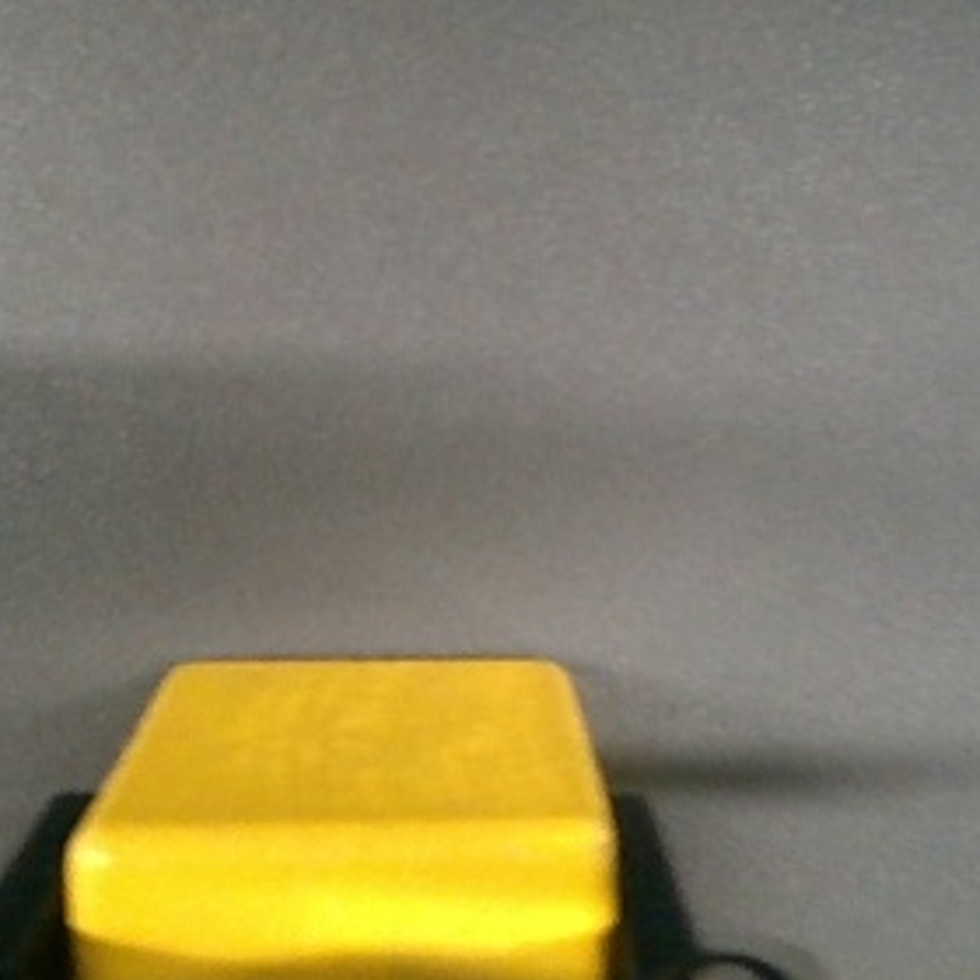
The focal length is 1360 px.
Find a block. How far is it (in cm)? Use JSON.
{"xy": [344, 939], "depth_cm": 12.0}
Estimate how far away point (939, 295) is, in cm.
16.2
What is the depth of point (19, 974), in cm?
12.5
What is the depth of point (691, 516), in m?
0.166
